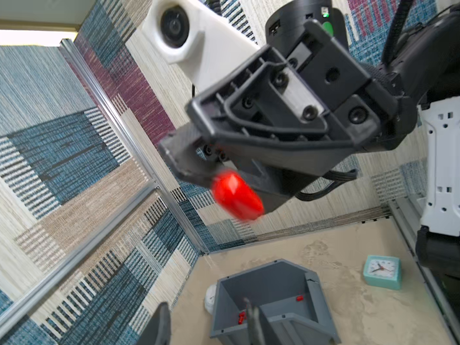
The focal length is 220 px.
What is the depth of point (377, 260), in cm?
49.3
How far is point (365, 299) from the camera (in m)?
0.47
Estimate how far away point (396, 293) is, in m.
0.45
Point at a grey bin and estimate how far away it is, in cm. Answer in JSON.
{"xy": [275, 282], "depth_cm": 56.8}
